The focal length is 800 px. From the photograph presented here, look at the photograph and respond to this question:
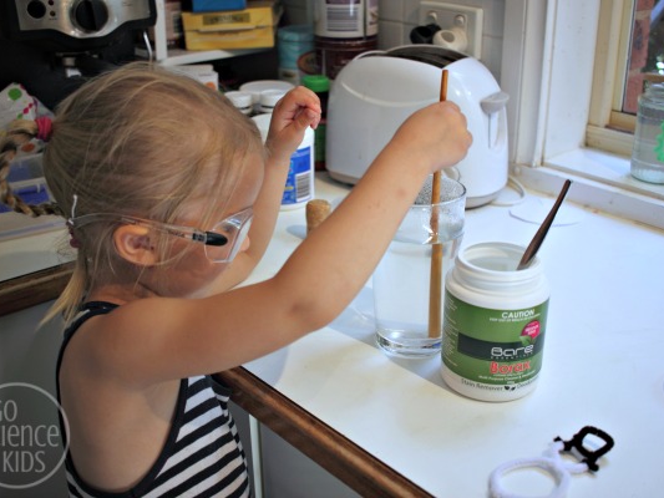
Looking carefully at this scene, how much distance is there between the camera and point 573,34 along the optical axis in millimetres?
1335

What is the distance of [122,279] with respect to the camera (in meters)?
0.86

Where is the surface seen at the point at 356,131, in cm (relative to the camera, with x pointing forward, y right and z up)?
(135, 4, 20)

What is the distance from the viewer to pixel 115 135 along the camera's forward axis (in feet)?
2.50

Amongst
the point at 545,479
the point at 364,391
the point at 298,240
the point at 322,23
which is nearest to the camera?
the point at 545,479

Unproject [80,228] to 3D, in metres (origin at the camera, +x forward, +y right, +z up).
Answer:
(0.83, -0.26, 0.02)

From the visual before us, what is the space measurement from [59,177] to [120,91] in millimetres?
113

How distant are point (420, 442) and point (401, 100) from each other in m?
0.66

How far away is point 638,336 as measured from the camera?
94 cm

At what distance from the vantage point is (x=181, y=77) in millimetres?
838

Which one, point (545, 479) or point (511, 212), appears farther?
point (511, 212)

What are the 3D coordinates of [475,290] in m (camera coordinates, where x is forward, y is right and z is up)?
(0.79, 0.14, -0.04)

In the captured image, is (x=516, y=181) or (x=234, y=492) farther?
(x=516, y=181)

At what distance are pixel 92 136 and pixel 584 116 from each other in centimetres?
96

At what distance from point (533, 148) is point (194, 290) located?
0.75 m

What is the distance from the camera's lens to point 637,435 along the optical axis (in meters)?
0.77

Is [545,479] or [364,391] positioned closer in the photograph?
[545,479]

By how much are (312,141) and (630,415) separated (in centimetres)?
71

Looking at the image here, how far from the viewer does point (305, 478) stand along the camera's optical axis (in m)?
1.02

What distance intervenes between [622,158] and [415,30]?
429mm

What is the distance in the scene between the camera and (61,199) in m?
0.83

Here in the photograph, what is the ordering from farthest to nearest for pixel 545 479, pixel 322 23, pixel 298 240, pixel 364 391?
pixel 322 23 > pixel 298 240 > pixel 364 391 > pixel 545 479

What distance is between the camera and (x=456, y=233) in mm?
947
